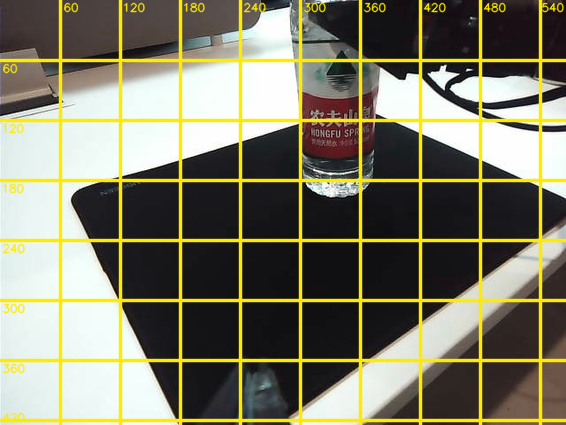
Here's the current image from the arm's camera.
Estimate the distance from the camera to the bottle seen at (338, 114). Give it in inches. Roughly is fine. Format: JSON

{"estimate_in": 12}

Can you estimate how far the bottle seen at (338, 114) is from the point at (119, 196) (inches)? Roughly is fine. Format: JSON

{"estimate_in": 8}

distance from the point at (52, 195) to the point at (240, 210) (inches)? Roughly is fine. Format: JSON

{"estimate_in": 7}

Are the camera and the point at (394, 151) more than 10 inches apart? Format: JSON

{"estimate": true}

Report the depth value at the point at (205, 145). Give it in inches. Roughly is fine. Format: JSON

{"estimate_in": 18}

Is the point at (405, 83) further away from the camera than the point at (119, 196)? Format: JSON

{"estimate": true}

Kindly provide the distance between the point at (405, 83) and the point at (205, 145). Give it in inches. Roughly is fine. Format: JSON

{"estimate_in": 13}

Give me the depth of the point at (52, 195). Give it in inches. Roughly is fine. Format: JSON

{"estimate_in": 15}

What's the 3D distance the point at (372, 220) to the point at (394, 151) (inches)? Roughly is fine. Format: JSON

{"estimate_in": 5}

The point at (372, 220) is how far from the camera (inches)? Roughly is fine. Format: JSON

{"estimate_in": 13}

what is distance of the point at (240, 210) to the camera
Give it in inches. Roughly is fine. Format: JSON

{"estimate_in": 14}

